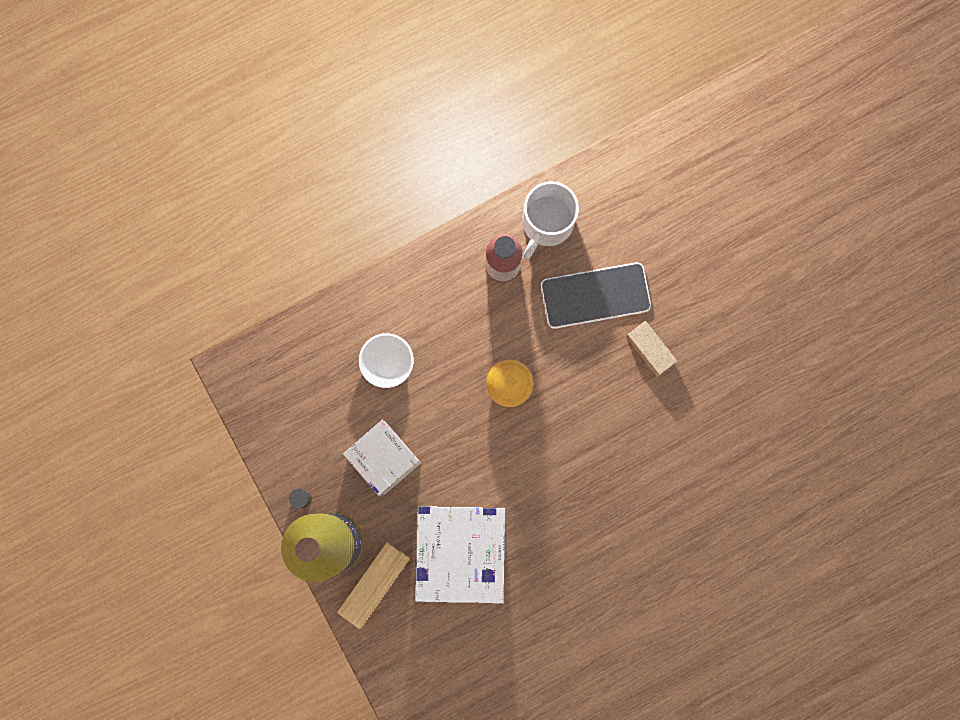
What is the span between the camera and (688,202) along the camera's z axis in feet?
6.594

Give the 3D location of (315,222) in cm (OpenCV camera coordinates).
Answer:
(-32.6, -27.2, 261.8)

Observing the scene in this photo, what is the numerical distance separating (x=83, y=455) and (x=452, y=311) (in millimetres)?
963

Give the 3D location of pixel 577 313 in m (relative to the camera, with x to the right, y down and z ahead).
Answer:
(0.146, -0.070, 1.982)

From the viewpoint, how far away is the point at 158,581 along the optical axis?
253.9 cm

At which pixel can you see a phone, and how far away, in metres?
[595, 295], 1.985 metres

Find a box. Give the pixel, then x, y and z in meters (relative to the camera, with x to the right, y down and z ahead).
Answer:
(651, 348), at (0.254, -0.017, 1.956)

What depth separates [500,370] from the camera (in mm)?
1921

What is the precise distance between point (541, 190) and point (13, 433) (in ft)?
4.050

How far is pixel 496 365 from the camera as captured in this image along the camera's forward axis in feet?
6.347

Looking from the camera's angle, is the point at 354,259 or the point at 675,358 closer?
the point at 675,358

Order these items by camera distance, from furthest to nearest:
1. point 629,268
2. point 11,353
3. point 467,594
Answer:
point 11,353
point 629,268
point 467,594

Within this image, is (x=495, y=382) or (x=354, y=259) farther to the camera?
(x=354, y=259)

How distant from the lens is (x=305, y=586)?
2.538 m

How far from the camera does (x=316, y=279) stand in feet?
8.546

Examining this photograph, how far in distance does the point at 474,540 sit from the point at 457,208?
3.061ft

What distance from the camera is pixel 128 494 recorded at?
255.7 centimetres

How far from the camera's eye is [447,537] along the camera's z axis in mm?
1873

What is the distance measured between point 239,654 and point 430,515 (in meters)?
0.828
